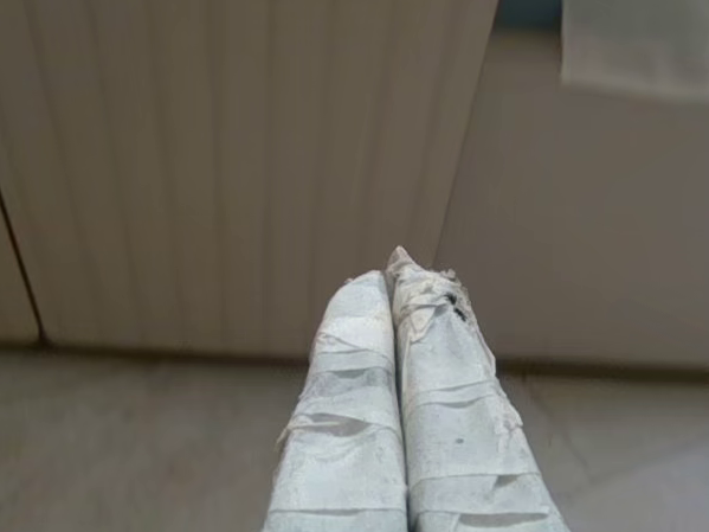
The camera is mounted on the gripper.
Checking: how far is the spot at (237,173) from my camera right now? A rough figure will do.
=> 685 millimeters
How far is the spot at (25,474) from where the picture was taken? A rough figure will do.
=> 780 millimeters
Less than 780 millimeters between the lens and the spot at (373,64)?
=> Yes
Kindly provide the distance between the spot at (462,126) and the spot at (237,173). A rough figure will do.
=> 200 millimeters
